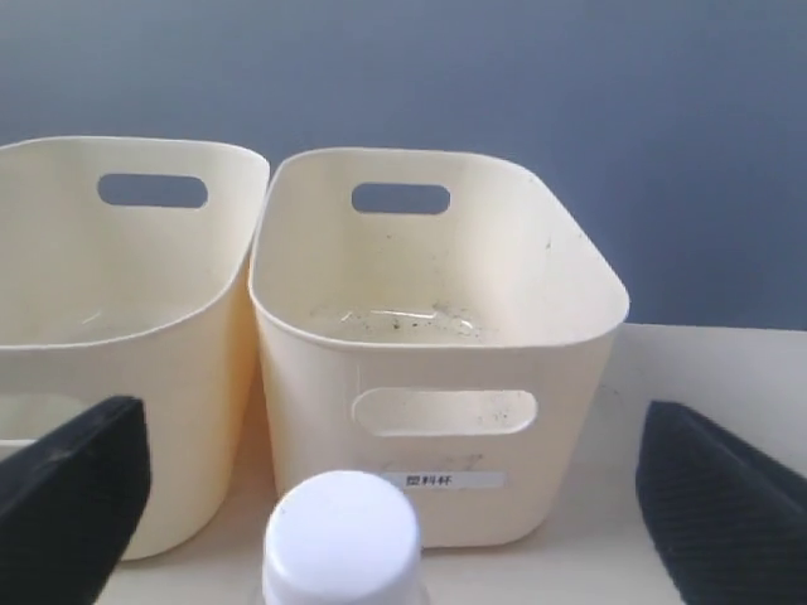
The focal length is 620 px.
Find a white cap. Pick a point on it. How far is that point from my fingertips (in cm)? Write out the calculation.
Where the fingertips would meet: at (398, 440), depth ≈ 12.0 cm
White cap: at (342, 536), depth ≈ 15.4 cm
Ahead = object depth - fingertip depth = 15.4 - 12.0 = 3.4 cm
Right of the fingertips ≈ -1.4 cm
Down from the fingertips ≈ 3.2 cm
Total distance = √(ahead² + right² + down²) = √(3.4² + (-1.4)² + 3.2²) = 4.9 cm
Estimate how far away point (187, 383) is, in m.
0.264
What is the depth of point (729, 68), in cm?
70.7
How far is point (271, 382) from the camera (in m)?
0.280
